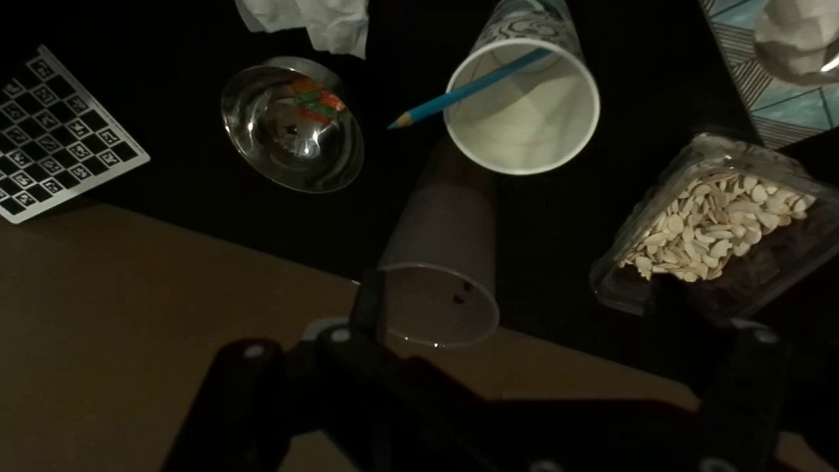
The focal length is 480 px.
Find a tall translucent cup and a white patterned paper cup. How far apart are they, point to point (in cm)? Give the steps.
Tall translucent cup: pixel (452, 243), depth ≈ 32.2 cm
White patterned paper cup: pixel (544, 134), depth ≈ 31.6 cm
Offset across the image ≈ 9.4 cm
Depth offset = 32.2 - 31.6 = 0.6 cm
Distance = √(offset across the image² + depth offset²) = √(9.4² + 0.6²) = 9.4 cm
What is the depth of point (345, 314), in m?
0.599
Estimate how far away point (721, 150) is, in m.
0.372
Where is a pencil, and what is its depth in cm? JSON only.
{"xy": [468, 90], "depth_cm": 27.9}
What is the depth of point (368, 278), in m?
0.149
